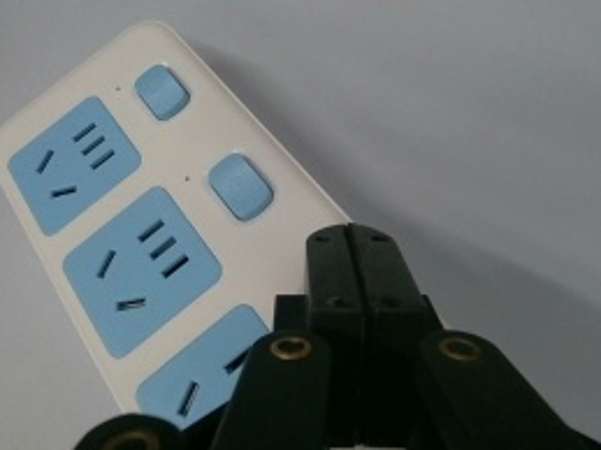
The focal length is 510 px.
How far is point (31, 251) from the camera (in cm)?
17.1
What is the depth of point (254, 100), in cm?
17.4
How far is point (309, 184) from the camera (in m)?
0.126
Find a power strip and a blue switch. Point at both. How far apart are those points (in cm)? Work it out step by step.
Power strip: at (170, 205), depth ≈ 13.2 cm
Blue switch: at (242, 189), depth ≈ 12.8 cm
Difference across the image ≈ 2.0 cm
Depth difference = 13.2 - 12.8 = 0.4 cm
Distance = sqrt(difference across the image^2 + depth difference^2) = sqrt(2.0^2 + 0.4^2) = 2.0 cm
